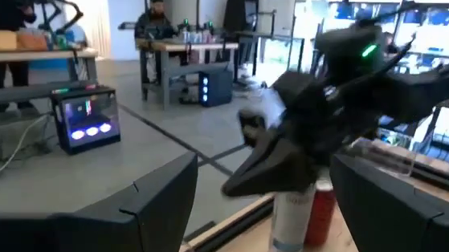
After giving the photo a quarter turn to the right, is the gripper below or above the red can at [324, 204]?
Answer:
above
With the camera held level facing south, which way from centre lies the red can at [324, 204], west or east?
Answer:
west
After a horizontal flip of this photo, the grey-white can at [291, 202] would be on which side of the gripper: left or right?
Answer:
left
